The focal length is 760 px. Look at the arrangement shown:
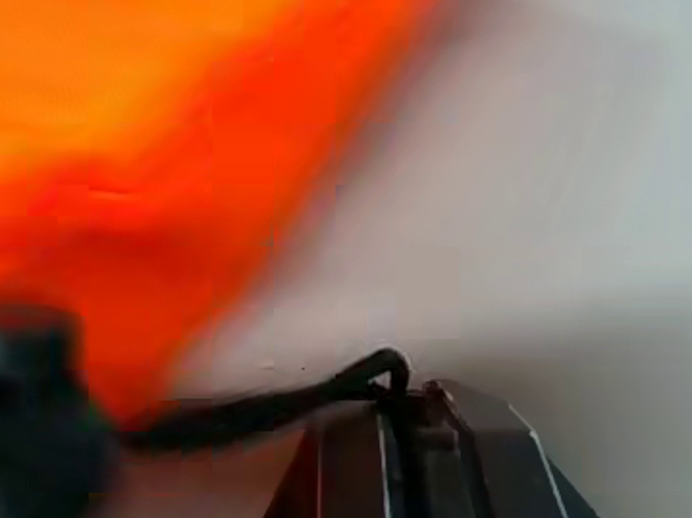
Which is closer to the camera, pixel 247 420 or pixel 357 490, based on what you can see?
pixel 357 490

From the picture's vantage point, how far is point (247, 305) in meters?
0.101

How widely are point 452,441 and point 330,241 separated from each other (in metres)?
0.048

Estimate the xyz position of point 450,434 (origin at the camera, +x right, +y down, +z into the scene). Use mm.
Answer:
(10, 17, 73)

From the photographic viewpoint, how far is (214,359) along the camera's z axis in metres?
0.095

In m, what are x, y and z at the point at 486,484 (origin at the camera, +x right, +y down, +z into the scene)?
(0.012, 0.020, 0.065)

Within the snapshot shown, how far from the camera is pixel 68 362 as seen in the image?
0.077 meters

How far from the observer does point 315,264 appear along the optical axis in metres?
0.110

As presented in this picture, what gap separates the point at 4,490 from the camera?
0.069m

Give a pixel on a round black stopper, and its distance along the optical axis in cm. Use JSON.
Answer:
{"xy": [0, 436], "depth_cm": 7.1}

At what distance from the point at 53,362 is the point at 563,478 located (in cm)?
5.1

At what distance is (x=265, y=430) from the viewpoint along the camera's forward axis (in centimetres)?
9.0

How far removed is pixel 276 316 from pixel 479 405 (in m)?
0.033

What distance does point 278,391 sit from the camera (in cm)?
9.4

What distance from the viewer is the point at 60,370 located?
0.075m

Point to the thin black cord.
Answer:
(261, 414)

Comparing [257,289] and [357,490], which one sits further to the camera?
[257,289]
